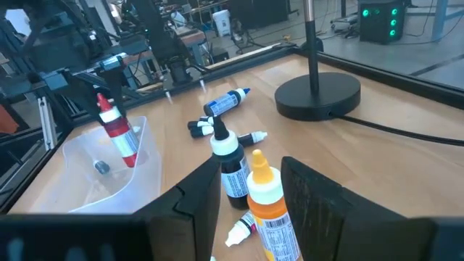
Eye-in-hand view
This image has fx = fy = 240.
Before grasping the orange bottle at 270,206, should you move the gripper right? Return a boolean.
=> True
Advance the TCP 0.1 m along its approach direction: would it remain short of the orange bottle at 270,206? Return a boolean.
=> False
In the gripper's frame of reference, is the orange bottle at 270,206 up or down from the jaws' axis, and how much?
=> Down by 0.057 m.
